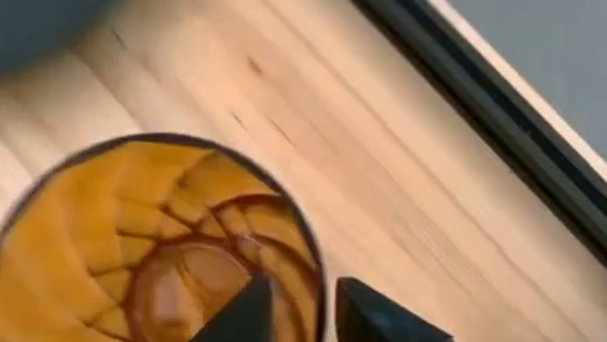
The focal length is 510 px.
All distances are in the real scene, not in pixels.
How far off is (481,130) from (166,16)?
0.177 metres

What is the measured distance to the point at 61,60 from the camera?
10.20 inches

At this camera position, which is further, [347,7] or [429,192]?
[347,7]

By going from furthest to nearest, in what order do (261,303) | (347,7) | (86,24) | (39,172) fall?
(347,7) > (86,24) > (39,172) > (261,303)

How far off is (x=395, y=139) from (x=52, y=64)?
18.3cm

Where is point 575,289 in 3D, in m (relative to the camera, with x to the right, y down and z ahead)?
(0.134, 0.059, 0.258)

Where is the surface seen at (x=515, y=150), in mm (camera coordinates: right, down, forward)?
(106, -10, 265)

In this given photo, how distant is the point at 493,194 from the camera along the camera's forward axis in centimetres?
26.7

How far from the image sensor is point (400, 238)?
0.254 metres

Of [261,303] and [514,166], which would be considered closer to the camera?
[261,303]

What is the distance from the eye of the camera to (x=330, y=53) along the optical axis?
277 mm

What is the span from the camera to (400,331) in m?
0.080

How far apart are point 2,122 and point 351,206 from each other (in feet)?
0.597

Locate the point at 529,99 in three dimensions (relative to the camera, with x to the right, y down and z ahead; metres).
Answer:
(0.112, -0.035, 0.264)

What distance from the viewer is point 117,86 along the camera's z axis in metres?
0.259

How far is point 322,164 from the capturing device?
0.260 m

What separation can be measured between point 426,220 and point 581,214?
0.243 feet

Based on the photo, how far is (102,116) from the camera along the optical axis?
253 millimetres

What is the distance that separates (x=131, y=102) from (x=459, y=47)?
17.0 centimetres

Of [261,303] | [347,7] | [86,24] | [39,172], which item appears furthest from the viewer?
[347,7]

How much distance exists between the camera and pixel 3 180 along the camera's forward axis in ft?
0.784

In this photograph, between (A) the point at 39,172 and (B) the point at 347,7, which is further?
(B) the point at 347,7

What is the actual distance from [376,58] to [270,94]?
61 mm
